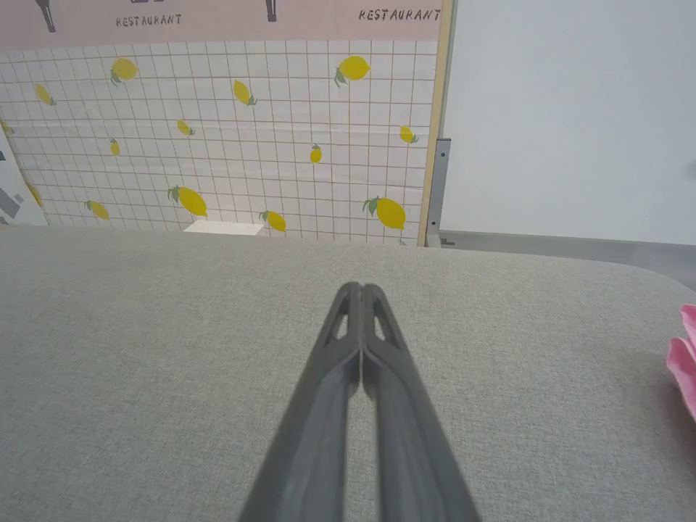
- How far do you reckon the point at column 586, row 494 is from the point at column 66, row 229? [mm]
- ~693 millimeters.
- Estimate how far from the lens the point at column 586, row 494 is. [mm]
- ~205 millimeters.
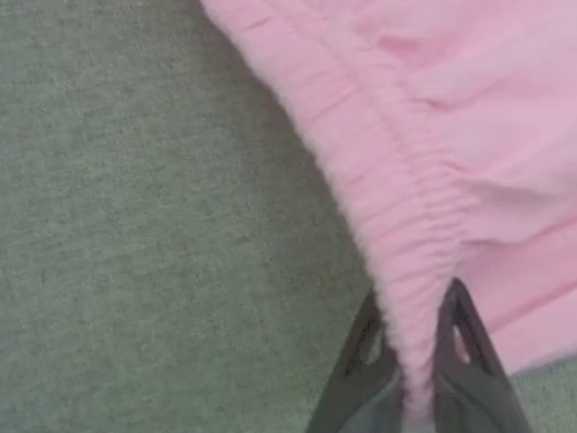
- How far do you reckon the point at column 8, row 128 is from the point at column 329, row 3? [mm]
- ~89 millimeters.
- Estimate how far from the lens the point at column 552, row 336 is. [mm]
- ~140 millimeters.
